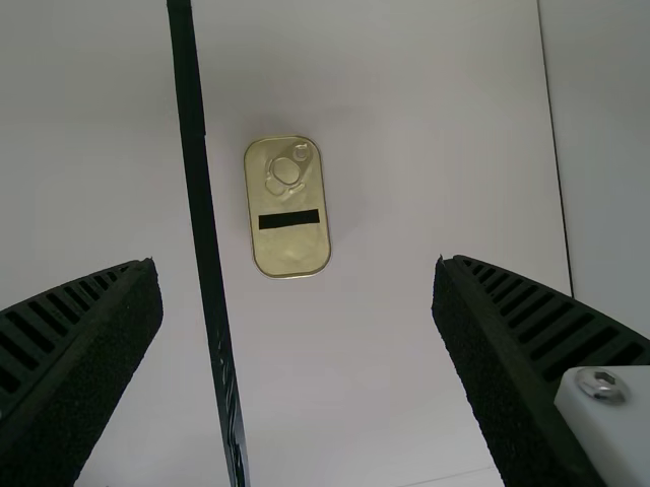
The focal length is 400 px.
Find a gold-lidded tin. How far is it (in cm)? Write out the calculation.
Location: (287, 212)
Endpoints: (279, 136), (294, 276)
Apparent span = √((294 − 279)² + (276 − 136)²) = 141 px
True span ≈ 9.9 cm
Distance from the camera = focal length × true span ÷ apparent span = 400 × 9.9 ÷ 141 = 28.1 cm
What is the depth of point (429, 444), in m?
0.339
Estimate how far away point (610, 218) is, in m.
0.310
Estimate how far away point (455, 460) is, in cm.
34.2
